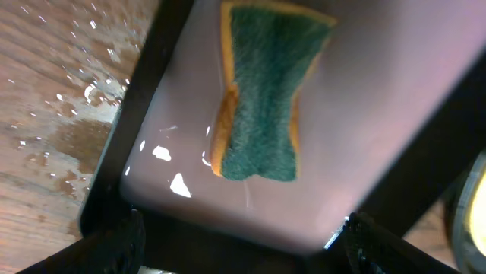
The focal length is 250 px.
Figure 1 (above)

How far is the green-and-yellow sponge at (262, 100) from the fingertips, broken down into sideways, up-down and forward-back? right: 1.0 cm / up: 3.2 cm / forward: 5.6 cm
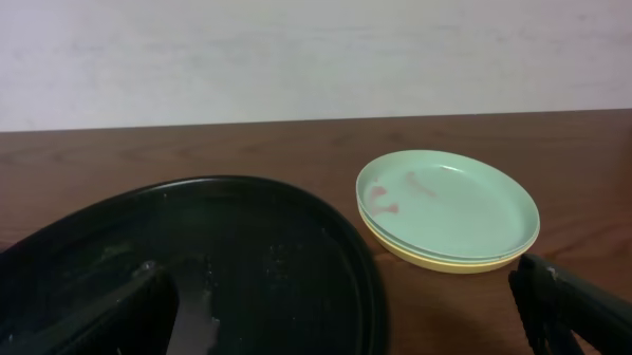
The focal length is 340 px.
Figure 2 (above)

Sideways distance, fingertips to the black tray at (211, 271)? left: 11.5 cm
